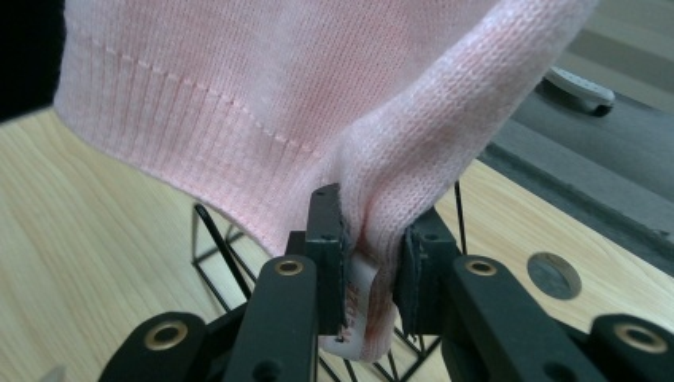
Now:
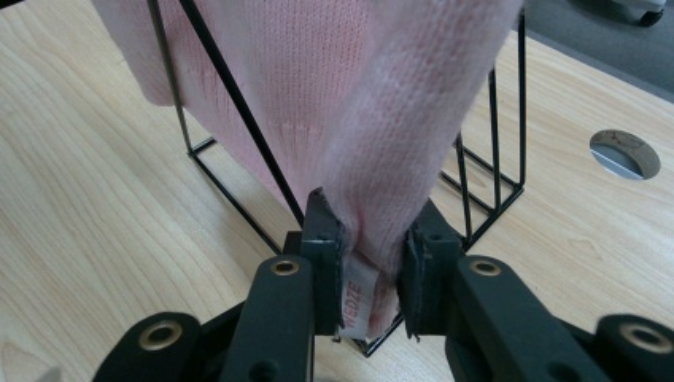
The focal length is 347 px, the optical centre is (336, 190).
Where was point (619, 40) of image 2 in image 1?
[577, 127]
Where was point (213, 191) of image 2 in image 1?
[211, 300]
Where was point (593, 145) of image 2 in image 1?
[531, 263]
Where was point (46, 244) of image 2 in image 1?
[61, 346]
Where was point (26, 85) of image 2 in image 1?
[54, 188]
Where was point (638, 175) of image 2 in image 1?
[564, 295]
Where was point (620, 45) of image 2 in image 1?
[579, 132]
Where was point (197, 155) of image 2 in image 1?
[200, 264]
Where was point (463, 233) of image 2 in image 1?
[419, 346]
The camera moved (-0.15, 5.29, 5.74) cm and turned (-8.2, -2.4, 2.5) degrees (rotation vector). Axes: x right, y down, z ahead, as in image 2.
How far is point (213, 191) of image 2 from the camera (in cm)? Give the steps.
In image 1: (211, 300)
Lens distortion: small
With the camera's turn undone = (211, 300) rotated by (8.2, 2.4, -2.5) degrees = (235, 251)
Disparity in y = 251 - 191 = 60 px
Pixels from centre = 251 - 190 = 61 px
Depth = (focal length * move down - pixels from centre * move ahead) / disparity = (347 * 5.29 - 61 * 5.74) / 60 = (1835.63 - 350.14) / 60 = 1485.49 / 60 = 24.8 cm
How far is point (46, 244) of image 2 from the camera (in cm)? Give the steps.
In image 1: (61, 346)
Lens distortion: small
With the camera's turn undone = (61, 346) rotated by (8.2, 2.4, -2.5) degrees = (103, 296)
Disparity in x = 103 - 46 = 57 px
Pixels from centre = 103 - 336 = -233 px
Depth = (focal length * move right - pixels from centre * move ahead) / disparity = (347 * (-0.15) - (-233) * 5.74) / 57 = (-52.05 - (-1337.42)) / 57 = 1285.37 / 57 = 22.6 cm
